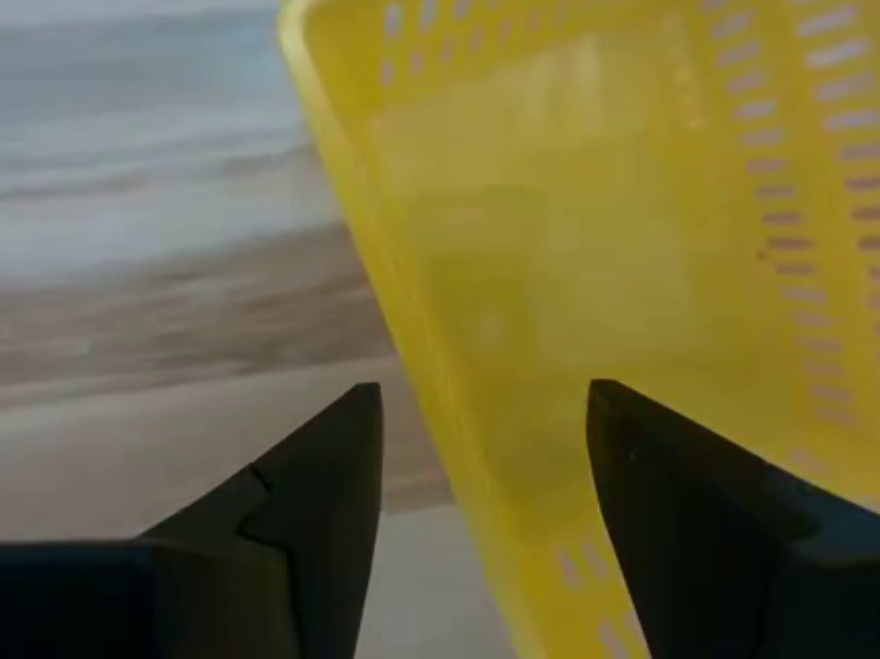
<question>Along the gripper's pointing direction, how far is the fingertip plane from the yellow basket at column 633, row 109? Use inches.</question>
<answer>approximately 3.3 inches</answer>
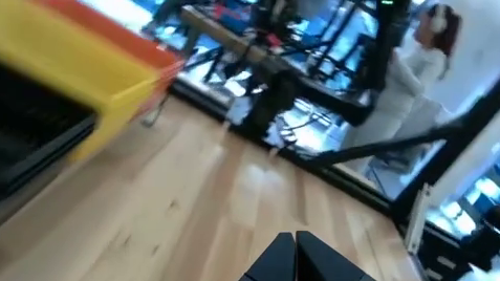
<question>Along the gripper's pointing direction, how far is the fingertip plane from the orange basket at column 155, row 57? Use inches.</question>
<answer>approximately 12.7 inches</answer>
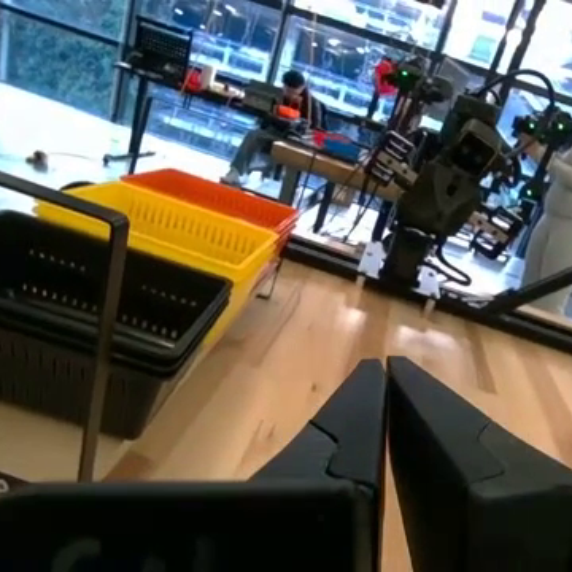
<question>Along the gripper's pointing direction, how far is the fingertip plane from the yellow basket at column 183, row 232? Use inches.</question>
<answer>approximately 13.4 inches</answer>
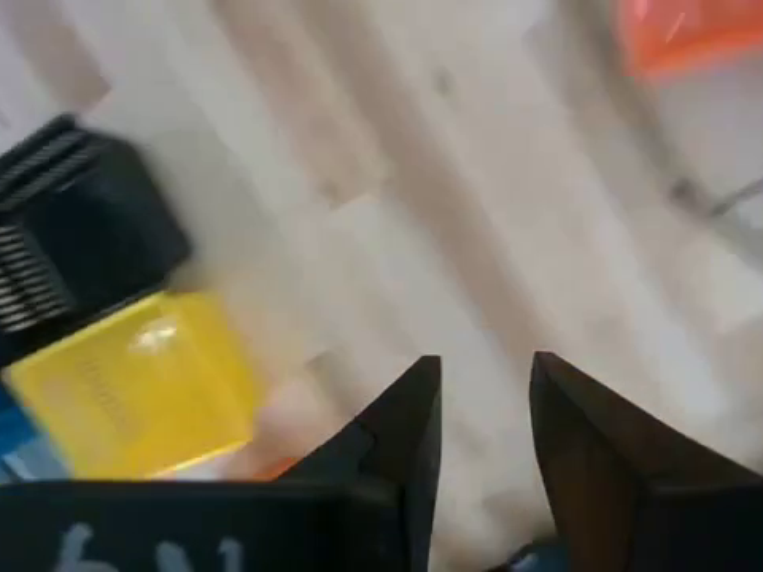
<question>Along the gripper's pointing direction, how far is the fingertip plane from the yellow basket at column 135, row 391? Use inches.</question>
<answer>approximately 10.2 inches</answer>
